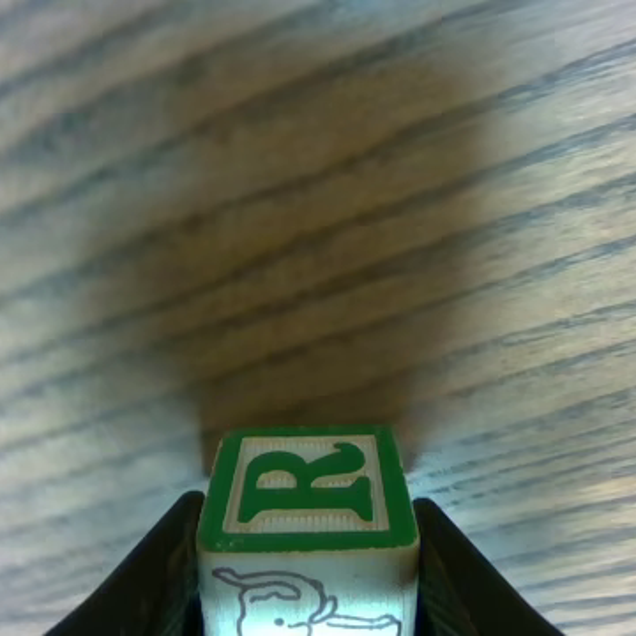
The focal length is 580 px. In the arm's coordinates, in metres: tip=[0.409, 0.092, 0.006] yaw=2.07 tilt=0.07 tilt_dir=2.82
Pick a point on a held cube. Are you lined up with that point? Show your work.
Held cube: pixel (301, 504)
Spot straight below the gripper: (322, 526)
Offset right in the image ≈ -0.003 m
Offset up in the image ≈ 0.014 m
Image right, in the arm's axes = (cos(yaw), sin(yaw)) = (cos(2.07), sin(2.07)) = (-0.479, 0.878)
Image up, in the arm's axes = (-sin(yaw), cos(yaw)) = (-0.878, -0.479)
Move = offset right × image right + offset up × image up = -0.003 × (-0.479, 0.878) + 0.014 × (-0.878, -0.479) = (-0.011, -0.009) m
Goal = tip + move = (0.409, 0.092) + (-0.011, -0.009) = (0.398, 0.083) m
Distance to move = √((-0.011)² + (-0.009)²) = 0.014 m
Lined up (within 0.02 m)? 0.014 < 0.02, so yes
